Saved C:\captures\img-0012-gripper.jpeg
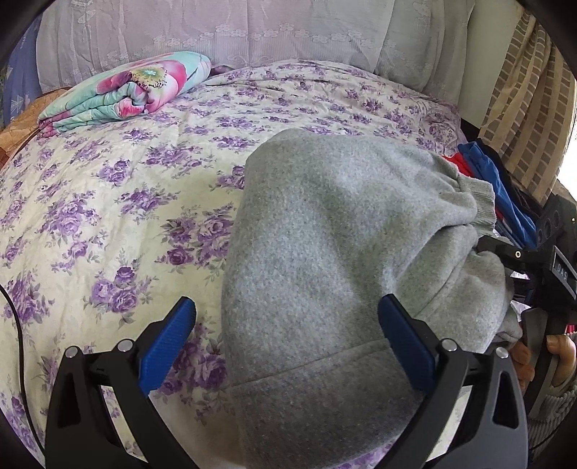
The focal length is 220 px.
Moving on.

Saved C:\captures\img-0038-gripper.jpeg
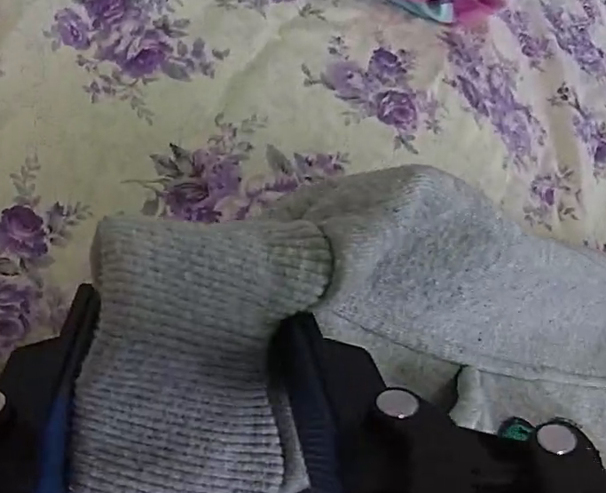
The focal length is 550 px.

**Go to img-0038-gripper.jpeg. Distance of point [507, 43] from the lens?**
By my estimate, point [507, 43] is 11.2 inches from the camera.

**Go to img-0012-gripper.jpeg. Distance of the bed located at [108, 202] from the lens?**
The scene depth at the bed located at [108, 202] is 6.7 inches.

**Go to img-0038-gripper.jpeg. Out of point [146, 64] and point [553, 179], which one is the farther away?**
Of point [146, 64] and point [553, 179], the one with the larger depth is point [553, 179].

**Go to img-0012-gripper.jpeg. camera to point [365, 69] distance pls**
The depth of point [365, 69] is 23.4 inches.

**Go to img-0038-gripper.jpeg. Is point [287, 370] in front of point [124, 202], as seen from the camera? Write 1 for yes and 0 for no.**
1

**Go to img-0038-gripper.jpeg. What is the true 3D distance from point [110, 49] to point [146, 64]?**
The segment joining point [110, 49] and point [146, 64] has a length of 0.5 inches.

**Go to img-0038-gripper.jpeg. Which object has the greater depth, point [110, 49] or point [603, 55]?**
Between point [110, 49] and point [603, 55], the object deeper in the scene is point [603, 55].

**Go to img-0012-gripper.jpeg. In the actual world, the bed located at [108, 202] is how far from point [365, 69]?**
distance from the bed located at [108, 202] to point [365, 69] is roughly 33.4 inches

